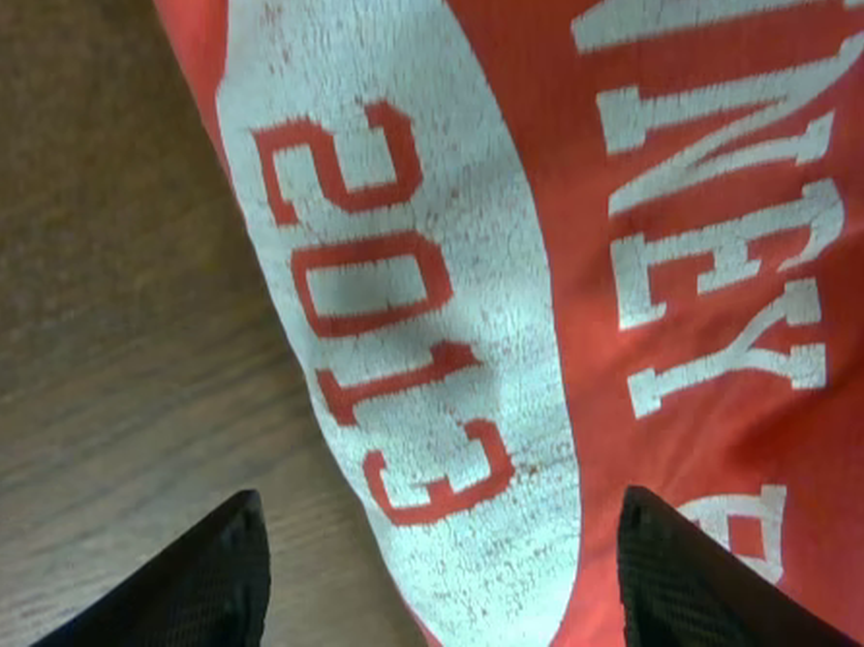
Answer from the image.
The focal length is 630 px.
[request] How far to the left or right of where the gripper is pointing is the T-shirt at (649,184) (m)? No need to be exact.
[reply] Right: 0.04 m.
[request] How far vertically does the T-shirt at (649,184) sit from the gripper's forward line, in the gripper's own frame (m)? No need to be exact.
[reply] Up: 0.04 m.
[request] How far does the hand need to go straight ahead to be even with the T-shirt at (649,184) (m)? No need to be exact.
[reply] 0.03 m.
